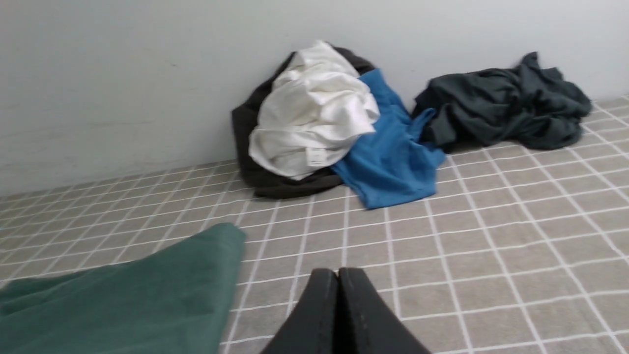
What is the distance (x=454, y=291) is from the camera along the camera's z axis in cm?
38.8

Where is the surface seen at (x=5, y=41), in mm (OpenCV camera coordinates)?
(-542, -245, 757)

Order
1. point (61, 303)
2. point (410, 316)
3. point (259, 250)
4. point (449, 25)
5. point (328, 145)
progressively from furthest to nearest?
point (449, 25)
point (328, 145)
point (259, 250)
point (61, 303)
point (410, 316)

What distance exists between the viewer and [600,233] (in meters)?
0.417

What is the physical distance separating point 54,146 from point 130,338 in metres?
0.621

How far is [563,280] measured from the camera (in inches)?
14.74

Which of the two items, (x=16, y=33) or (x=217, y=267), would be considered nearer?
(x=217, y=267)

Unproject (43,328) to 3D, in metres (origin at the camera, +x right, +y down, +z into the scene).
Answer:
(-0.256, 0.131, 0.408)

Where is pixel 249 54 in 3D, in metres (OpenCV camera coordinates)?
(-0.123, -0.215, 0.736)

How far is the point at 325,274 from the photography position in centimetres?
11.0

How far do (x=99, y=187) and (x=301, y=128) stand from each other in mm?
448

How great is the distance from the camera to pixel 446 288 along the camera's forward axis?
15.49 inches

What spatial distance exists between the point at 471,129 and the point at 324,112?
204mm

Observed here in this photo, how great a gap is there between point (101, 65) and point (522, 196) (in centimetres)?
69.4

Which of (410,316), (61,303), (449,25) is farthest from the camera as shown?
(449,25)

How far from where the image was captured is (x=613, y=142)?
22.59 inches

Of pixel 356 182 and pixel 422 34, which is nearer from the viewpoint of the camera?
pixel 356 182

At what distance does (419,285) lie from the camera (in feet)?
1.327

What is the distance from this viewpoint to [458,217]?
491mm

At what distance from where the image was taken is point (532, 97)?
604mm

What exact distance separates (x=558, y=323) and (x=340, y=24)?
0.528 meters

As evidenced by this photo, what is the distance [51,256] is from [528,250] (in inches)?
23.36

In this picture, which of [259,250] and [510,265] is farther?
[259,250]
